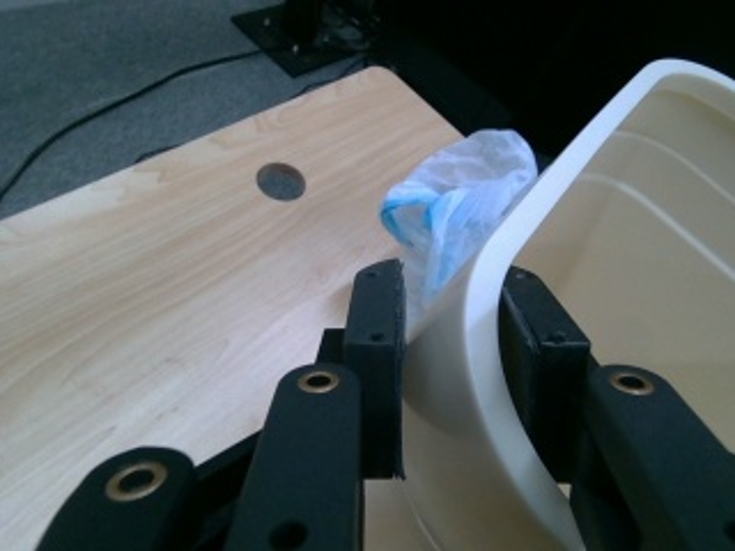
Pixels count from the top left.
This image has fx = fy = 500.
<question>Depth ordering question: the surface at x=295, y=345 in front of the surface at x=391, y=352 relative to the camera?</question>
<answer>No</answer>
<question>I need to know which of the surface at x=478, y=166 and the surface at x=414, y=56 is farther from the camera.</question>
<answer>surface at x=414, y=56</answer>
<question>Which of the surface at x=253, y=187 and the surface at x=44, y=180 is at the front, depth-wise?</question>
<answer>surface at x=253, y=187</answer>
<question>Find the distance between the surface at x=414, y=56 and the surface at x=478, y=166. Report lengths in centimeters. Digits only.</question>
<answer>130.0</answer>
